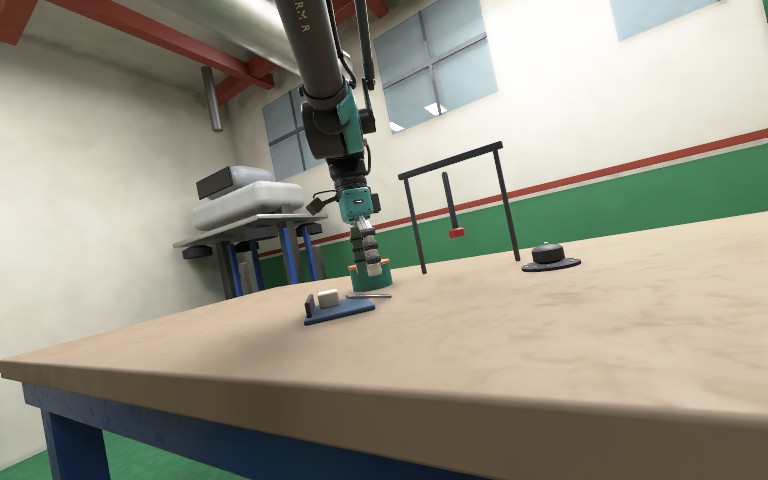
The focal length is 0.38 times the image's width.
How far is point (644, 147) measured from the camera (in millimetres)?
2002

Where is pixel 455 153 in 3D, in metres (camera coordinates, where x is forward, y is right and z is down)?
(2.616, 0.596, -0.721)

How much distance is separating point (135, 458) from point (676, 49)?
160.56 inches

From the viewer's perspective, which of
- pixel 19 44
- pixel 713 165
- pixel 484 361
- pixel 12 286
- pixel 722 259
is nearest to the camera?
pixel 484 361

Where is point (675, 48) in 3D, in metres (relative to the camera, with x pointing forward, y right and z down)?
(1.892, 1.758, -1.155)

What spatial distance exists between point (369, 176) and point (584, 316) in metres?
2.87

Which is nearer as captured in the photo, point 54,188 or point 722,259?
point 722,259

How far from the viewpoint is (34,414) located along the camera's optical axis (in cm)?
223.6

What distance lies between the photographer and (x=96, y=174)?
109.50 inches

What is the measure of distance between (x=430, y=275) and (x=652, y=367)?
2.218ft

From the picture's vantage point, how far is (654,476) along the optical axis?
5.98 inches

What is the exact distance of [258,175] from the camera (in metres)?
3.02

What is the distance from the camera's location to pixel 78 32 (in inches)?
102.77

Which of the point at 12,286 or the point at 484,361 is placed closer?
the point at 484,361

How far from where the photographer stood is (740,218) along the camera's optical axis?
762 mm

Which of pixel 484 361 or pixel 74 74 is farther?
pixel 74 74

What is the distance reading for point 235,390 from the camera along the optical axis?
32.2cm

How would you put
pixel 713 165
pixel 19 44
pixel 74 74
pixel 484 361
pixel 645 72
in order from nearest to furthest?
pixel 484 361
pixel 713 165
pixel 645 72
pixel 19 44
pixel 74 74

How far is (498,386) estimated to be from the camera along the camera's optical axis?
0.20 metres

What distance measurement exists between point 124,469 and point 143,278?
66.17 inches

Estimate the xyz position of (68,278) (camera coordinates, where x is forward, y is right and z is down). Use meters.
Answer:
(2.510, -2.524, 0.308)

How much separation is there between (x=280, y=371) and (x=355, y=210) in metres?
0.32

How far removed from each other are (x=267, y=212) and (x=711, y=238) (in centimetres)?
289.8
